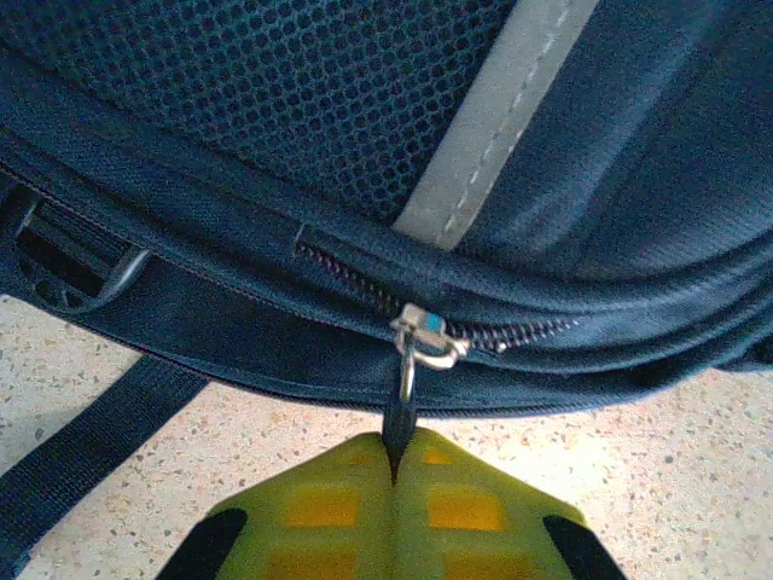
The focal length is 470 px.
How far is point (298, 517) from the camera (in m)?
0.071
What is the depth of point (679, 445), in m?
0.207
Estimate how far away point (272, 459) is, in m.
0.187
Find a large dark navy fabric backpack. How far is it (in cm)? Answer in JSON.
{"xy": [529, 151], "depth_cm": 8.8}
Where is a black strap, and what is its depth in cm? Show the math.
Pixel: (41, 488)
Edges: (57, 433), (102, 477)
Size in pixels = √((102 - 57)² + (477 - 433)²) = 63 px
Real size ≈ 2.4 cm
Distance from the camera = focal length · real size / size in pixels = 470 · 2.4 / 63 = 17.9 cm
